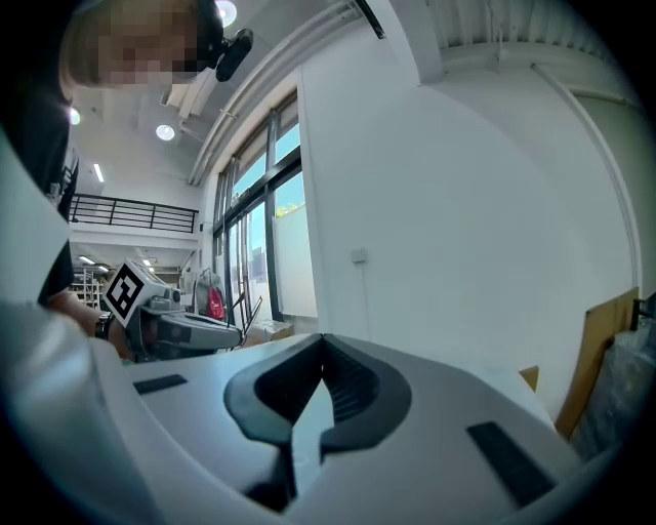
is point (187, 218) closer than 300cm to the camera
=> No
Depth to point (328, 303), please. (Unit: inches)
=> 41.0in
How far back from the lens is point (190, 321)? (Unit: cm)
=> 14.4cm
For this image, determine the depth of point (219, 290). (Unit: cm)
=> 260.1cm
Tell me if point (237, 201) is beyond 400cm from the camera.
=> No
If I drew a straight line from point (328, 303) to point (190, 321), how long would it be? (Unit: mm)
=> 941mm
